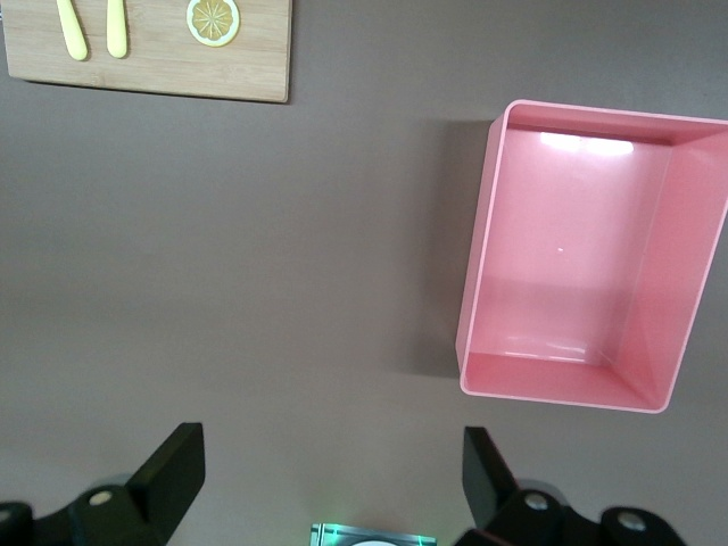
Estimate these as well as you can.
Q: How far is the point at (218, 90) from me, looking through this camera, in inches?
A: 20.4 in
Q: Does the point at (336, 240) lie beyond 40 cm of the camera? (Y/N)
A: Y
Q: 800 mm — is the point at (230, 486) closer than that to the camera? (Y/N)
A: Y
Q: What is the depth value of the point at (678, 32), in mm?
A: 493 mm
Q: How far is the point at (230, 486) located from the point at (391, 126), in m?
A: 0.570 m
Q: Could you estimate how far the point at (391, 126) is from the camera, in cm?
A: 53.0 cm
